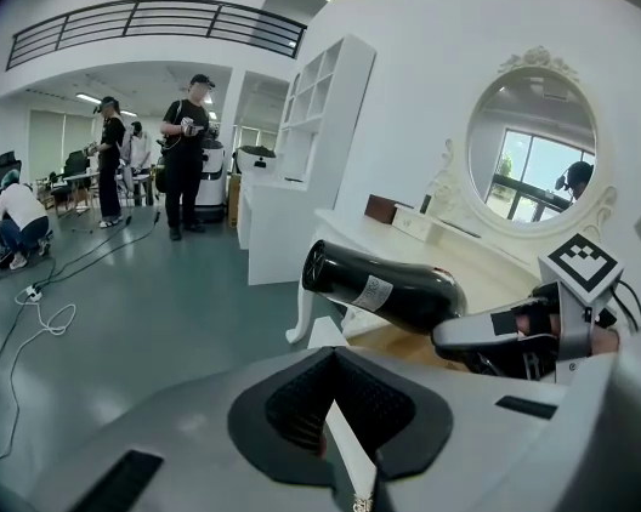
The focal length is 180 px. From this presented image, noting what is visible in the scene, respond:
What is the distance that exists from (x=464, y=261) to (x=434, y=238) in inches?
5.48

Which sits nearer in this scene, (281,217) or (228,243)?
(281,217)

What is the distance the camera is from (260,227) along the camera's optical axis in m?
1.204

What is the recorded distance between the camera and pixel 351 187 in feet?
3.912

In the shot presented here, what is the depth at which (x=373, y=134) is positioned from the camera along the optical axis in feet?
3.237

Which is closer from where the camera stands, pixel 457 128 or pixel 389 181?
pixel 457 128

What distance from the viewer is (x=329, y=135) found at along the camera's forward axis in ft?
3.569

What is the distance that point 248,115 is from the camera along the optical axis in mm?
2985

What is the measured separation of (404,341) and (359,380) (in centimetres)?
31.4

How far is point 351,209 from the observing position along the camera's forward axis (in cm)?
120.2

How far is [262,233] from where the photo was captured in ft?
4.042

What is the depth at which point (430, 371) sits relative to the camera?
6.8 centimetres

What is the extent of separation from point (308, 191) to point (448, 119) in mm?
909

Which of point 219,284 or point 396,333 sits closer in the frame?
point 396,333

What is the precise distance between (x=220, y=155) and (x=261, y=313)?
2156 mm

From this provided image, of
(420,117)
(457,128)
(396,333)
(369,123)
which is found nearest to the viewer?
(396,333)

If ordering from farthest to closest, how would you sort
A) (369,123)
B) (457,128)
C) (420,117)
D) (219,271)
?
1. (219,271)
2. (369,123)
3. (420,117)
4. (457,128)

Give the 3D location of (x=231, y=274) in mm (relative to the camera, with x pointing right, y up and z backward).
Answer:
(-736, -153, -1438)

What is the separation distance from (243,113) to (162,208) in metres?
2.291

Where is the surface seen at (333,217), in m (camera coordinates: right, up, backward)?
(0.044, 0.135, -0.638)

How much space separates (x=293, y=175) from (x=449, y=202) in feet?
4.998

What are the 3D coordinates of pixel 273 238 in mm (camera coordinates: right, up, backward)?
(-331, 125, -1282)

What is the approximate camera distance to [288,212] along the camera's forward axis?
4.056 ft
